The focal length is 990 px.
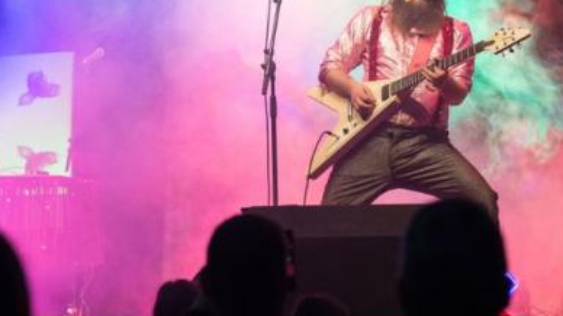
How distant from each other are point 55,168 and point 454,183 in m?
4.08

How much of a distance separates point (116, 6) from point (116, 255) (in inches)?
97.6

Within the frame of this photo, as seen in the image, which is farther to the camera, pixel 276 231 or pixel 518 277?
pixel 518 277

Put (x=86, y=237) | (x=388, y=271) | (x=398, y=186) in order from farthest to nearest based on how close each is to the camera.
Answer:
(x=86, y=237) > (x=398, y=186) > (x=388, y=271)

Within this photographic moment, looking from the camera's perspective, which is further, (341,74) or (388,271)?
(341,74)

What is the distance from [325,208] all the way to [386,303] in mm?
680

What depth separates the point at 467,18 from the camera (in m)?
8.82

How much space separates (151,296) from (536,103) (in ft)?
13.2

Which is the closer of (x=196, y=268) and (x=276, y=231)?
(x=276, y=231)

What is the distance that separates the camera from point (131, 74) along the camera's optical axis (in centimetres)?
978

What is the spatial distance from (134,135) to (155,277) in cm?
141

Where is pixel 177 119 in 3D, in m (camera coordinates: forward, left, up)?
(9.63, 1.01, 0.37)

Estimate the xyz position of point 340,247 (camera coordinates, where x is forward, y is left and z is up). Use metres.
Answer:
(5.66, -0.33, -0.51)

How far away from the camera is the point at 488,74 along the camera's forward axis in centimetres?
884

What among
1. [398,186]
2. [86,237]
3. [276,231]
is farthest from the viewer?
[86,237]

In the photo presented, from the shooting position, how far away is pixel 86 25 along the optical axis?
995 centimetres

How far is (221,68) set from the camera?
9.56 m

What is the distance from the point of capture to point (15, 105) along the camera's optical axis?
9816 millimetres

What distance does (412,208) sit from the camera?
590 cm

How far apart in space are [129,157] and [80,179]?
0.72 m

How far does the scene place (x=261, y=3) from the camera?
31.0ft

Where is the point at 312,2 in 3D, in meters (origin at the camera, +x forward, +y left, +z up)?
(9.29, -0.29, 1.46)

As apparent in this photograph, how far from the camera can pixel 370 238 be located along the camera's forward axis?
18.5 ft
